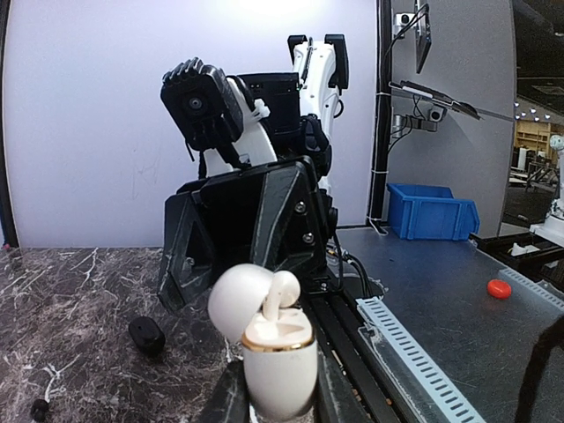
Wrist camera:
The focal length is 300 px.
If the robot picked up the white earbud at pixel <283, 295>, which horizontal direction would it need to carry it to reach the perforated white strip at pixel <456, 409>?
right
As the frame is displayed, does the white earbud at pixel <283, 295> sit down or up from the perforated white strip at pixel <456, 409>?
up
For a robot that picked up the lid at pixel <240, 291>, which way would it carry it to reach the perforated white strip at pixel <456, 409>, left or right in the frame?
right
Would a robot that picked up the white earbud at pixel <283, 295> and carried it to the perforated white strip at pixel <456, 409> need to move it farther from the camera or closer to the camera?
farther
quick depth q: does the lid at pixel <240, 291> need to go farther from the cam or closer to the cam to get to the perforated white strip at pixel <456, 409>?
farther
